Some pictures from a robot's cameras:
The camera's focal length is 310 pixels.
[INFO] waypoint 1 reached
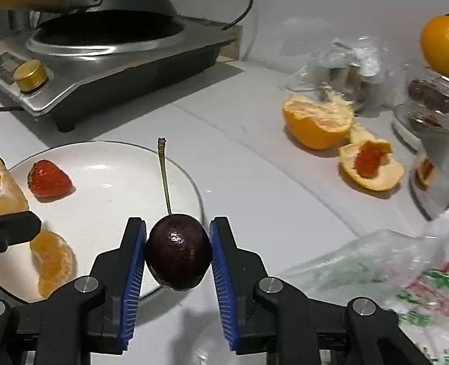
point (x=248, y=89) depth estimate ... 52.7 cm
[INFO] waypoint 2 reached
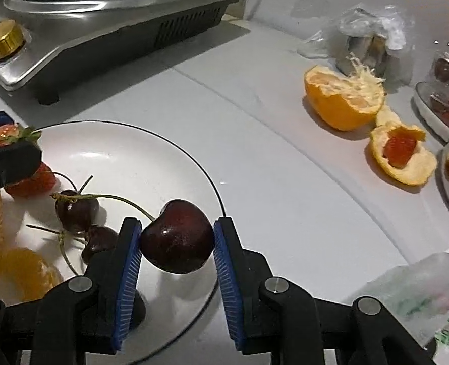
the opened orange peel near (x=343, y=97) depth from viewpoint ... 28.6 cm
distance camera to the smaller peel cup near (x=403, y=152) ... 28.4 cm
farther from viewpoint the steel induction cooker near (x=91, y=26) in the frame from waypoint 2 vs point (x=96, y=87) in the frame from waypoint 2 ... point (x=96, y=87) in the frame from waypoint 2
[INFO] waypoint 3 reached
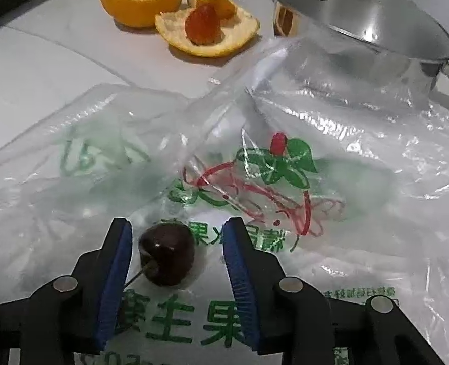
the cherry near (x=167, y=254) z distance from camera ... 12.4 cm
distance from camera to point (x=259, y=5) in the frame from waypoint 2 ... 53.4 cm
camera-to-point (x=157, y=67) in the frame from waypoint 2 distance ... 36.6 cm
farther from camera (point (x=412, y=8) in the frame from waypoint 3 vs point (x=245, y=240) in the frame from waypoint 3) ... point (x=412, y=8) in the frame from waypoint 3
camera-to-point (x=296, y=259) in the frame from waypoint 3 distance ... 15.0 cm
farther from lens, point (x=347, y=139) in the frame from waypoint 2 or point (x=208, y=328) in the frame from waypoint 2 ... point (x=347, y=139) in the frame from waypoint 2
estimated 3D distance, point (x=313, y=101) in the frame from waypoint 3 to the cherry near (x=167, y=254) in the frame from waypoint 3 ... 8.5 cm
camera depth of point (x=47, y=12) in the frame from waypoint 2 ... 26.6 cm
